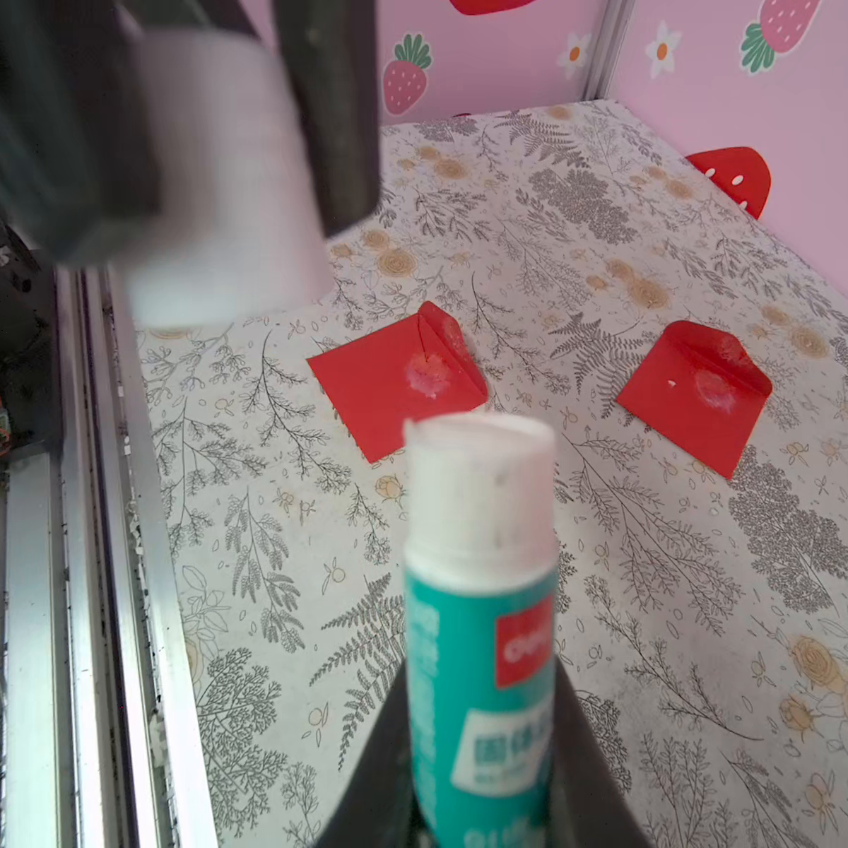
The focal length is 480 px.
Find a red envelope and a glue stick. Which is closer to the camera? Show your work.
Red envelope: at (695, 390), depth: about 42.0 cm
Glue stick: at (487, 631), depth: about 5.5 cm
Depths: 5.5 < 42.0
Closer: glue stick
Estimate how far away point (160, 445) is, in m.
0.32
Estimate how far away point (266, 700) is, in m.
0.24
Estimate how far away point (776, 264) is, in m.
0.55
